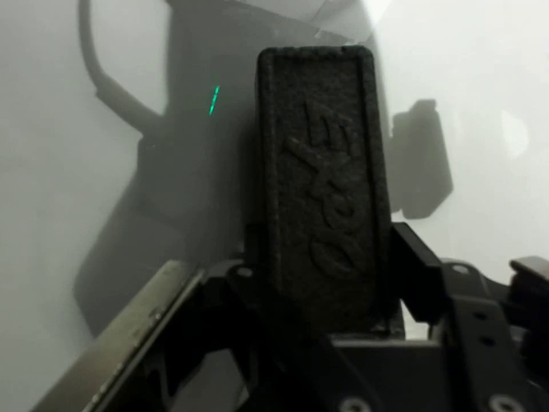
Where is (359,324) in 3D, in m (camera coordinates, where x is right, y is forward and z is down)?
(0.030, 0.149, 0.042)

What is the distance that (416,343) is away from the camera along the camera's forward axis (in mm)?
100

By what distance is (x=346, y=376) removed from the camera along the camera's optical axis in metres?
0.08

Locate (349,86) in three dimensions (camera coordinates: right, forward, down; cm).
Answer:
(3.0, 17.1, -4.8)

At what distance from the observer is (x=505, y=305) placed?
12.0 centimetres

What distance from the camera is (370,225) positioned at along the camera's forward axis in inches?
6.26

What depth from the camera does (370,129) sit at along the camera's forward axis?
6.48 inches

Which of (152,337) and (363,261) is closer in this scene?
(152,337)

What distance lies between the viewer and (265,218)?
155mm

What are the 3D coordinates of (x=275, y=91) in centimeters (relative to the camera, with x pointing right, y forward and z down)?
(0.0, 16.5, -4.5)

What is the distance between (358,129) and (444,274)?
0.07m

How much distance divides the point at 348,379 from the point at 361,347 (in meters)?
0.02

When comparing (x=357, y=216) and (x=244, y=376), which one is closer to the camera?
(x=244, y=376)

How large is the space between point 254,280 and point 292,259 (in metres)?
0.04

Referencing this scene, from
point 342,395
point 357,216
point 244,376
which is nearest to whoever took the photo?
point 342,395

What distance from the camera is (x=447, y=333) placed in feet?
0.32

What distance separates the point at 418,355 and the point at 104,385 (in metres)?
0.07

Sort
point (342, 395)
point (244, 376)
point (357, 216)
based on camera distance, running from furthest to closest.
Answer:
1. point (357, 216)
2. point (244, 376)
3. point (342, 395)

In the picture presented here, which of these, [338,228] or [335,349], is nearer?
[335,349]

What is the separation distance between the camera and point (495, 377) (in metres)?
0.08

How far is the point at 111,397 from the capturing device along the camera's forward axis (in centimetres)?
7.8

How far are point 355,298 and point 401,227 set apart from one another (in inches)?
1.28

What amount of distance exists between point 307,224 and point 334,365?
79 mm
